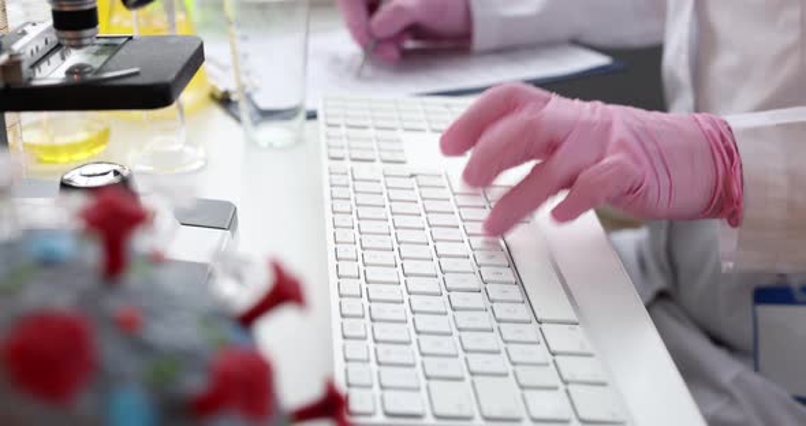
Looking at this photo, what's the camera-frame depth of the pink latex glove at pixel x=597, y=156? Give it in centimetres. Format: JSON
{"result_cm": 71.3}

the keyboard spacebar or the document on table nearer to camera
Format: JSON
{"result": "keyboard spacebar"}

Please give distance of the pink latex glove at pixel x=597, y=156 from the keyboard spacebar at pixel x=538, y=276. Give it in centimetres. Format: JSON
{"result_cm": 9.6}

